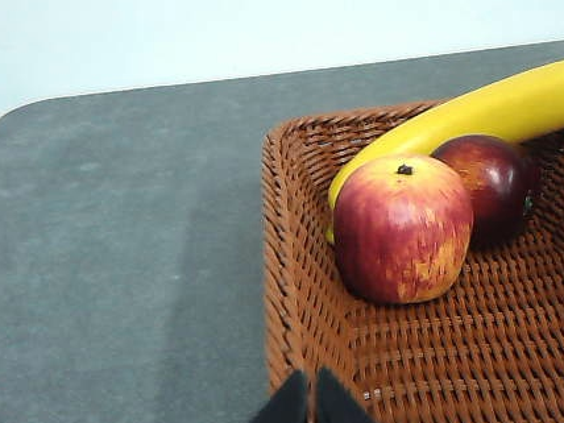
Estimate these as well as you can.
[INFO] lens-to-spot at pixel <56, 309> distance: 35.4 cm
[INFO] the spot at pixel <249, 360> distance from viewpoint: 29.8 cm
[INFO] the spot at pixel <291, 113> camera range: 59.3 cm
[INFO] the spot at pixel <479, 103> observed depth: 35.8 cm
[INFO] the spot at pixel <33, 170> depth value: 53.2 cm
[INFO] depth order the spot at pixel <194, 301> vs the spot at pixel <129, 11> - farther: The spot at pixel <129, 11>
[INFO] the spot at pixel <249, 360> / the spot at pixel <479, 103> distance: 20.3 cm
